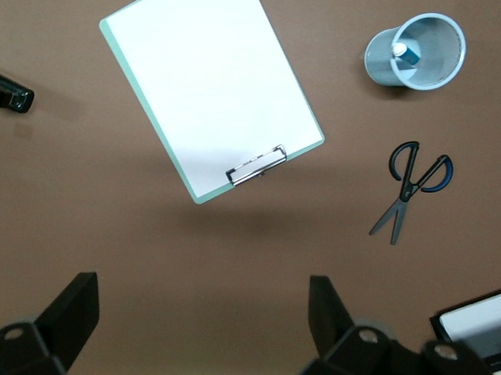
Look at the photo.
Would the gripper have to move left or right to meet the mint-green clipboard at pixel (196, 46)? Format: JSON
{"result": "left"}
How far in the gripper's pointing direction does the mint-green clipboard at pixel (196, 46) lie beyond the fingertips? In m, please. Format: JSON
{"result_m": 0.382}
